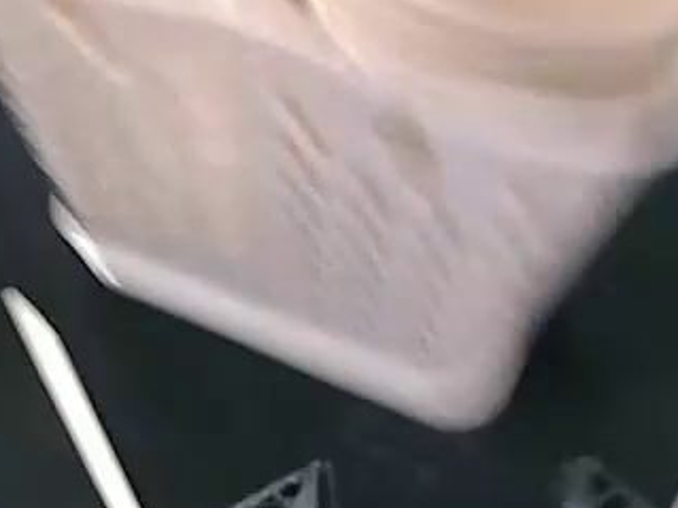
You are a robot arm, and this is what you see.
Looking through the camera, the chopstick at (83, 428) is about 27.0 cm away.
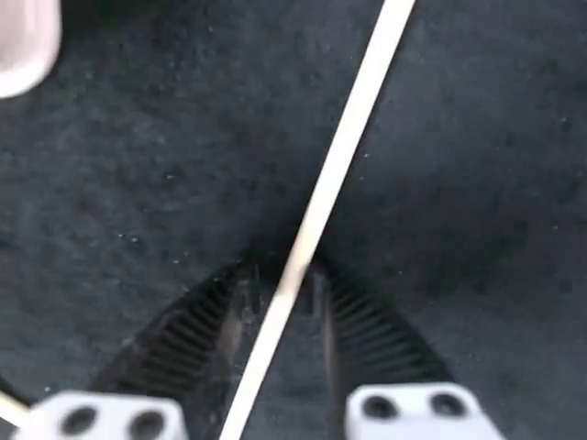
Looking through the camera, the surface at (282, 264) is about 12.2 cm away.
